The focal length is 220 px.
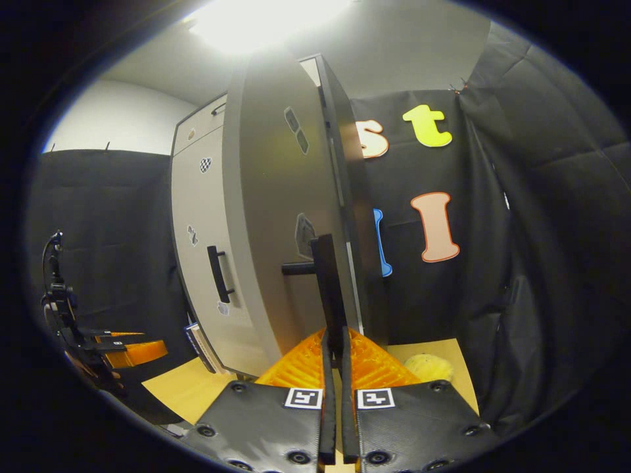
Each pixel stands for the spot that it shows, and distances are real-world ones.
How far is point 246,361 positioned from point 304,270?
54.8cm

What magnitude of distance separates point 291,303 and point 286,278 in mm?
20

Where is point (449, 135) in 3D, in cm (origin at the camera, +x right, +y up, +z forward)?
(56.5, 50.8, 68.1)

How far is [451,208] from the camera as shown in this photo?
2.314 ft

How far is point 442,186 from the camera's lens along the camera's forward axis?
714mm

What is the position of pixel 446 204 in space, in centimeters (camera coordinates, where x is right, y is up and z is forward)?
(51.3, 14.8, 71.1)

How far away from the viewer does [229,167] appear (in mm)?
110

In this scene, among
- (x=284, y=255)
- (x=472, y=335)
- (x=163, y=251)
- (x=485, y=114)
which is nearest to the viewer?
(x=284, y=255)

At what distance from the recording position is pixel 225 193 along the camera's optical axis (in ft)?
0.37

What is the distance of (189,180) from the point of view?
0.48m

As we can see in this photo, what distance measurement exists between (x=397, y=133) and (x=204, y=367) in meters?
1.45

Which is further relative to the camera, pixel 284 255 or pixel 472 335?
pixel 472 335

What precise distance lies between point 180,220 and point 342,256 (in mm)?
480

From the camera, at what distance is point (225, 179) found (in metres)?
0.11

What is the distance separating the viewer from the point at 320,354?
0.332ft

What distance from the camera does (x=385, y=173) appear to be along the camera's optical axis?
2.595 ft
